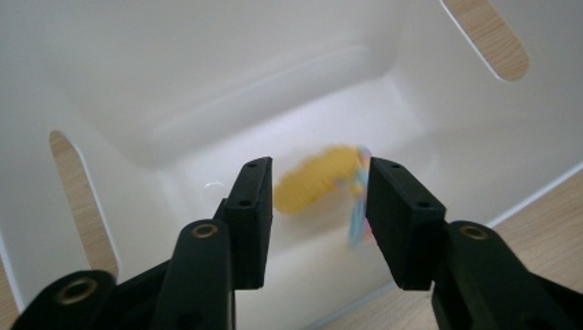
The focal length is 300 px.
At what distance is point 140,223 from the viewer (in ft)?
0.653

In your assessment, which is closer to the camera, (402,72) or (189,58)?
(189,58)

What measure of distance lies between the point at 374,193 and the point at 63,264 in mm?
123

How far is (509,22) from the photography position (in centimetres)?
17.3

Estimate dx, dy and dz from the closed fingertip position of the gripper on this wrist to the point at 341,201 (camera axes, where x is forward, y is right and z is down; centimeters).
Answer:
(13.6, 3.2, 2.3)

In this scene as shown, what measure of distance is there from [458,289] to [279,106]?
22.6 cm

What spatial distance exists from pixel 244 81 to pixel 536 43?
20.4 cm

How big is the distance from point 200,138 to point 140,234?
0.316 feet

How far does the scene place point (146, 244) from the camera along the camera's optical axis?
7.55 inches

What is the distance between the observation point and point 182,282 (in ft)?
0.181

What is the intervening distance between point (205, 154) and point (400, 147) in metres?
0.172

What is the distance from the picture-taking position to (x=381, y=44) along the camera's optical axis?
10.70 inches

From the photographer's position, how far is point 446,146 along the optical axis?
0.259m

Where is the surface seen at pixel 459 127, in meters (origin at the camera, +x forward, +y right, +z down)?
(0.239, 0.135, -0.031)

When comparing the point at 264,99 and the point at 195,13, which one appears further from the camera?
the point at 264,99

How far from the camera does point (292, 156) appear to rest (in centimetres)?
26.0

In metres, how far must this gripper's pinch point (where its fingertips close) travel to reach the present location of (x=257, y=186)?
0.033

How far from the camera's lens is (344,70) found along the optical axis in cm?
28.0

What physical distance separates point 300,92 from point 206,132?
91 mm

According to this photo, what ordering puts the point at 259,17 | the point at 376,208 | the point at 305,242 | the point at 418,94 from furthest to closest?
1. the point at 418,94
2. the point at 305,242
3. the point at 259,17
4. the point at 376,208

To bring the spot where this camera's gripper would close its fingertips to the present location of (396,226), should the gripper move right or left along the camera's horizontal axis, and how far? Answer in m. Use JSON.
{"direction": "right", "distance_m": 0.019}

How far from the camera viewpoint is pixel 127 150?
231mm

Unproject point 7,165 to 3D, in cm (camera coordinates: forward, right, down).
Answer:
(11.3, -10.8, 0.0)

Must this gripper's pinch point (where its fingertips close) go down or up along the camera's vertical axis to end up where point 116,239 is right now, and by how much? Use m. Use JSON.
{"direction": "down", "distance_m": 0.033}

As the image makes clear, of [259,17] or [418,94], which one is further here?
[418,94]

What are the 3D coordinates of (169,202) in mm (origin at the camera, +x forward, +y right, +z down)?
(244, -100, 31)

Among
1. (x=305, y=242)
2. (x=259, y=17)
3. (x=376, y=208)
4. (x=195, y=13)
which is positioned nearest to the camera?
(x=376, y=208)
